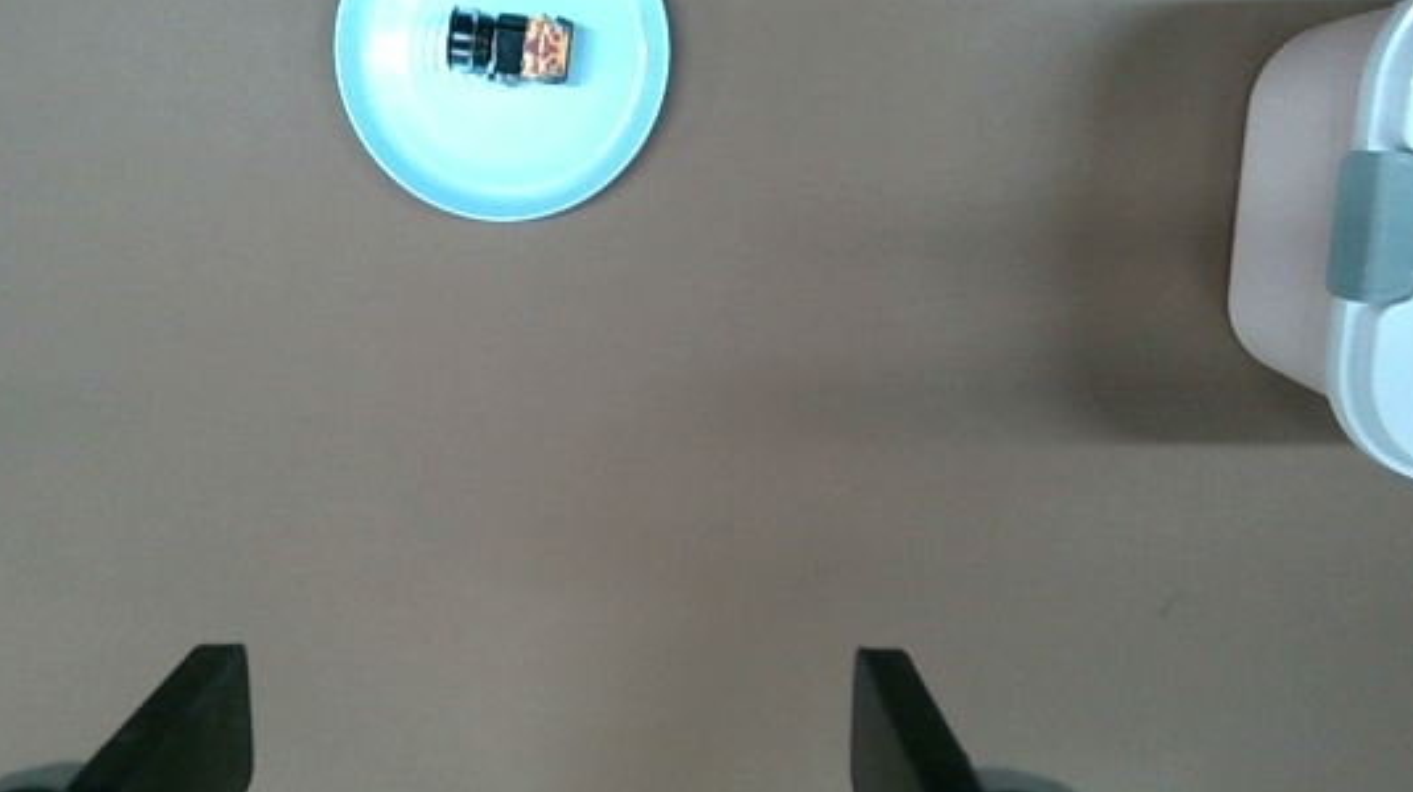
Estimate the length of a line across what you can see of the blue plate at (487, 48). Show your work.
Real size ≈ 18.5 cm
Edge pixels: (336, 48), (669, 48)
Apparent size = 669 - 336 = 333 px
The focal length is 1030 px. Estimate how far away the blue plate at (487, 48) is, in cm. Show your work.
Distance = focal length · real size / apparent size = 1030 · 18.5 / 333 = 57.2 cm
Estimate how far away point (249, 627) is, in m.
0.649
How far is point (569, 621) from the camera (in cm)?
64.3
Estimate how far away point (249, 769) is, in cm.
15.4
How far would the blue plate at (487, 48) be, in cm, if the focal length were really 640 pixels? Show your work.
Distance = focal length · real size / apparent size = 640 · 18.5 / 333 = 35.6 cm
